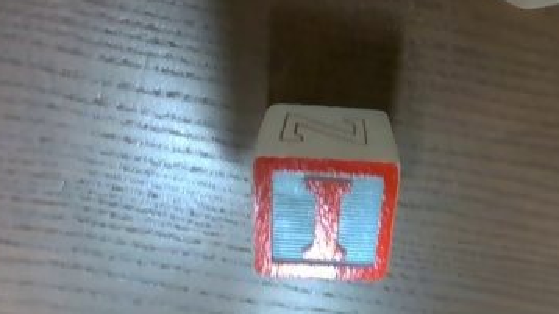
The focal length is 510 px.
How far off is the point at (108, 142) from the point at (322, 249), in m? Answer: approximately 0.063 m
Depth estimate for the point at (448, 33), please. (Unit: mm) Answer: approximately 116 mm
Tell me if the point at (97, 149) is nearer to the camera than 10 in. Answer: yes
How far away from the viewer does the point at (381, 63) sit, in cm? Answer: approximately 12.1 cm
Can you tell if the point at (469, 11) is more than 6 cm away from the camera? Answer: yes
